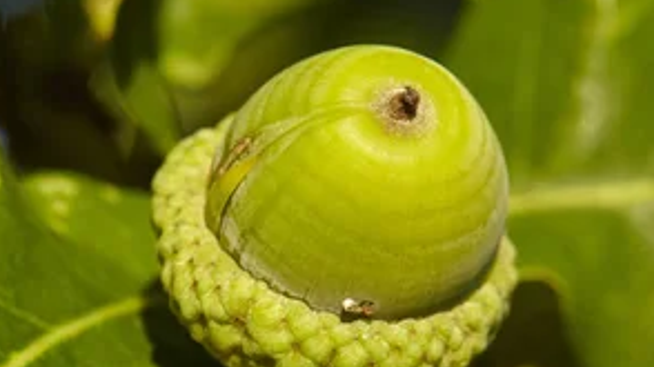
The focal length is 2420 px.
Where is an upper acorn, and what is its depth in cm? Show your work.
Location: (343, 230)
Opposite edges: (201, 341), (481, 110)
Span in the image = √((481 − 201)² + (341 − 110)²) = 363 px
Physical span ≈ 2.1 cm
Depth = focal length × physical span ÷ span in the image = 2420 × 2.1 ÷ 363 = 14.0 cm
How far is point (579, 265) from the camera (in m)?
0.180
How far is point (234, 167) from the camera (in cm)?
13.9
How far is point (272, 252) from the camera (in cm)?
13.8
